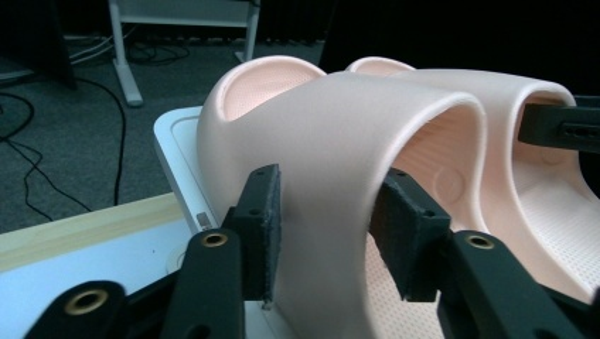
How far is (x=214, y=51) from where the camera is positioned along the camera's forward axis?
206.5 centimetres

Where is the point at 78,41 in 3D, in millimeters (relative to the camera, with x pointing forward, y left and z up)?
(1721, 1251, 726)

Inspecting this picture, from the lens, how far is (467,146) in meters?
0.12

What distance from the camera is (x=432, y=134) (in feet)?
0.44

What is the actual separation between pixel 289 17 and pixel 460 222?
8.217 feet

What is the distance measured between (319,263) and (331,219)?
14 mm

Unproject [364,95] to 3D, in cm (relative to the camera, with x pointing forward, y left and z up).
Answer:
(9.9, -2.1, 2.4)

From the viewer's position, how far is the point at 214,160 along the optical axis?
13.7cm

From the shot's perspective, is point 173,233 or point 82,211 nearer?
point 173,233

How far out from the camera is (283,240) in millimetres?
97

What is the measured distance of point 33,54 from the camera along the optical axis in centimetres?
122.1

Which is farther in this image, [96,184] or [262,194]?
[96,184]

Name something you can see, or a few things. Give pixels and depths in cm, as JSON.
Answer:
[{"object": "strap", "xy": [354, 127], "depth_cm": 8.9}]

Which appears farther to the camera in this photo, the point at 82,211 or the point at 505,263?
the point at 82,211

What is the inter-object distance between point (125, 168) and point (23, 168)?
0.32 metres

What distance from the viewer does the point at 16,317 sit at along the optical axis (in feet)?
0.79

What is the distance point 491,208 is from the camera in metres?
0.15

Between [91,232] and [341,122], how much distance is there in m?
0.33
